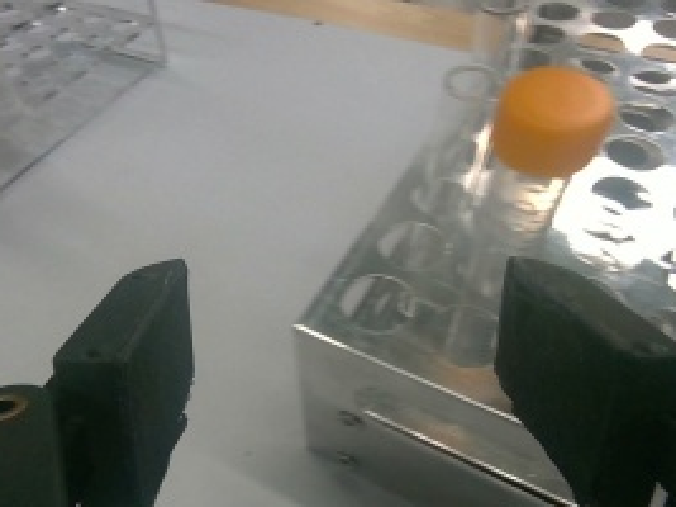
where is the metal perforated rack at (659, 224) relative to the orange cap at (553, 107) in camera left/right, up/down, forward/back terms? In cm, please. A rough figure will do. -> Right: 6 cm; down: 1 cm; forward: 6 cm.
Can you confirm whether the orange cap at (553, 107) is wider than 0.8 cm? Return a boolean. -> True
